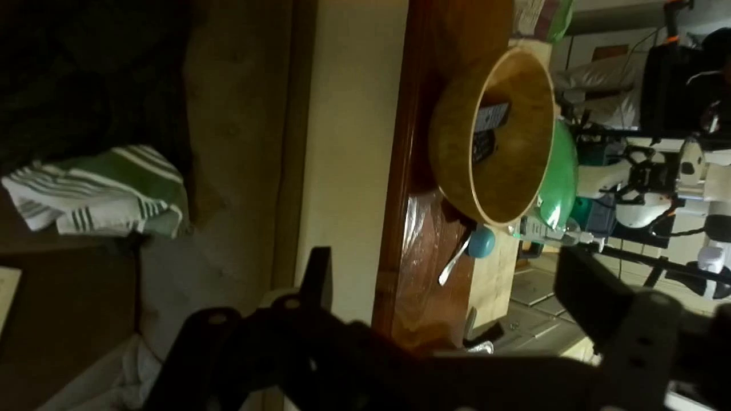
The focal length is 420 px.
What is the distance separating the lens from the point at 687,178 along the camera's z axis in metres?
1.026

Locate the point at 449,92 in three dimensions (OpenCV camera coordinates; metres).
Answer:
(0.116, -0.165, 0.596)

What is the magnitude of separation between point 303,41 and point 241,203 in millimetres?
382

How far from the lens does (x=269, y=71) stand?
867 millimetres

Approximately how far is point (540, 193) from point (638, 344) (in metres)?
0.902

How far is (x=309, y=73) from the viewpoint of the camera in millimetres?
959

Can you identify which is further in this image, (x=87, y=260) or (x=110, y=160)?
(x=87, y=260)

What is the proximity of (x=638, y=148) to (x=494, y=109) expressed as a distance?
2.129 ft

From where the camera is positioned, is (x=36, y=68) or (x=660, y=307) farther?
(x=36, y=68)

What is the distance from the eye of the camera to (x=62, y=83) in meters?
0.745

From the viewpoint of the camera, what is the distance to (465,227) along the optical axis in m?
0.847

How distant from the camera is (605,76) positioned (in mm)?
2515

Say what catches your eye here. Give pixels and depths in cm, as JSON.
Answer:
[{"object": "bowl", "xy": [451, 143], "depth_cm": 57.4}, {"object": "couch", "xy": [240, 143], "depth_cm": 88.9}, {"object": "spoon", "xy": [453, 262], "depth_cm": 82.8}]

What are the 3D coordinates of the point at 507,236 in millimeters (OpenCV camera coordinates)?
(444, 89, 1334)

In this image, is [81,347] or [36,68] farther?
[81,347]

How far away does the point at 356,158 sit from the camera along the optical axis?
3.027 ft

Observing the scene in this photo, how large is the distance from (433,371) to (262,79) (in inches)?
34.24

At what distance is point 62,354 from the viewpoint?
36.07 inches
